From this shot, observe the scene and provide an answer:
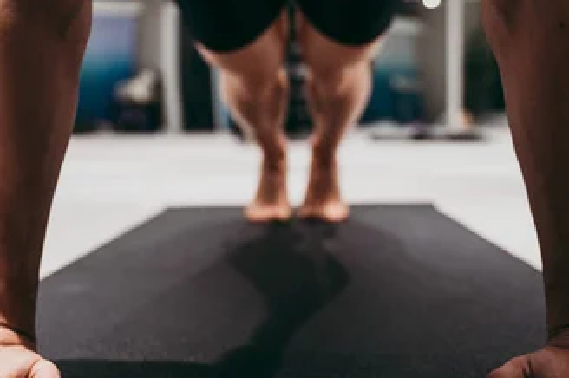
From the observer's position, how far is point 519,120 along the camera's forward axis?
88 centimetres

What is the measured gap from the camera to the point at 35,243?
0.89 metres

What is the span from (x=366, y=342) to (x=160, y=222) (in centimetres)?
132

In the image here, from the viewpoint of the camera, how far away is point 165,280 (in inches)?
62.4

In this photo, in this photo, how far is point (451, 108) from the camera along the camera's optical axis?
9748 millimetres

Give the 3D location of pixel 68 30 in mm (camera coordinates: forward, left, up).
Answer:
(908, 252, 185)

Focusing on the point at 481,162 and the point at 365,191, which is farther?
the point at 481,162

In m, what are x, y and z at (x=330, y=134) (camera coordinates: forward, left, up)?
(2.37, -0.13, 0.16)

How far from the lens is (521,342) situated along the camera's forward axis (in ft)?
3.74

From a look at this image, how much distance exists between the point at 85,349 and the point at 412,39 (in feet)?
46.6

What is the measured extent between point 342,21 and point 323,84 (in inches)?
18.4

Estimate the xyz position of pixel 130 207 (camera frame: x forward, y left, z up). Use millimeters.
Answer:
(3038, 596, -71)

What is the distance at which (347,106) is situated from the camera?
2320 millimetres

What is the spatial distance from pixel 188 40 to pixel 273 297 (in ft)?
40.5

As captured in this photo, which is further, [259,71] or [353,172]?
[353,172]

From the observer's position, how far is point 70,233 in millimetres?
2380

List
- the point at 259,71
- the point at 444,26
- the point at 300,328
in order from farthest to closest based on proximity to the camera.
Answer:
the point at 444,26, the point at 259,71, the point at 300,328

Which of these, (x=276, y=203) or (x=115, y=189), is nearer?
(x=276, y=203)

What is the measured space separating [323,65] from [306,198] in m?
0.47

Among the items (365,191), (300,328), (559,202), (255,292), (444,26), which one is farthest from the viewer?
(444,26)

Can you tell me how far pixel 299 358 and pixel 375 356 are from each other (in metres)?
0.10

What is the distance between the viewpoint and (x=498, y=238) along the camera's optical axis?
2255 millimetres

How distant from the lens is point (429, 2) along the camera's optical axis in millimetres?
13789
